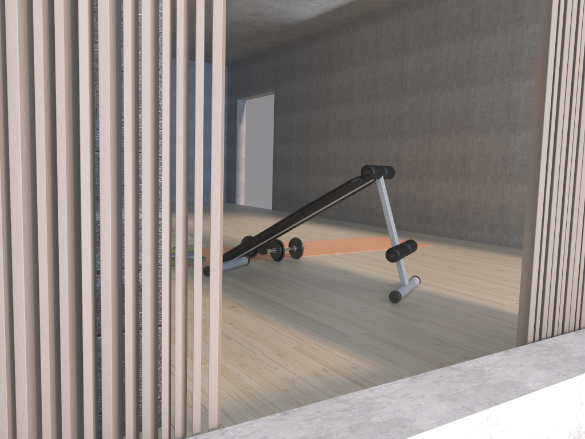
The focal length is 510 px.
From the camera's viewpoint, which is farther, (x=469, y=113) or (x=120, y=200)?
(x=469, y=113)

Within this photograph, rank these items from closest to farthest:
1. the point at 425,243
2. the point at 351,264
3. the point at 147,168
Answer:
the point at 147,168 → the point at 351,264 → the point at 425,243

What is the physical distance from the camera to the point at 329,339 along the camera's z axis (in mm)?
2136

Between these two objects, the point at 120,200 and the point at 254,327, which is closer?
the point at 120,200

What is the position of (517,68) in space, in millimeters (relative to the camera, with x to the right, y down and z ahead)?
(2181, -1456, 4902)

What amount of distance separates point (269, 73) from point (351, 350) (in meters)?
7.54

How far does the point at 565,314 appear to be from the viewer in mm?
1494

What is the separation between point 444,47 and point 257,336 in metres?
4.62

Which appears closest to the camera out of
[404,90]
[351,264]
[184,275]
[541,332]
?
[184,275]

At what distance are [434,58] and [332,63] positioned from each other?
77.0 inches

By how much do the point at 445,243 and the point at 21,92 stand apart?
4.95m

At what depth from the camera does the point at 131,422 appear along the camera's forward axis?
0.81m

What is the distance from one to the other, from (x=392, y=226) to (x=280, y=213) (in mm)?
5323

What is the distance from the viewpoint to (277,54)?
863cm

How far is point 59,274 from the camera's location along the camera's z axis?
0.73m

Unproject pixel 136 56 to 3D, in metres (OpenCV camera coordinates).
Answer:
(-0.24, -0.25, 0.79)

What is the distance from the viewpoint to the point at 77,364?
2.58 feet

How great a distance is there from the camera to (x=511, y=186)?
16.4 ft

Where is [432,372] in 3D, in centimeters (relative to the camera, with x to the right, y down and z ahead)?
(32, 35, 114)

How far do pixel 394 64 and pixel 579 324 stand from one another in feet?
17.3

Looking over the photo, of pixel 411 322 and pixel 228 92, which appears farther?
pixel 228 92

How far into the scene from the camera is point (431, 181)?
5859 millimetres

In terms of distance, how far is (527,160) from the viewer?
4.85 meters
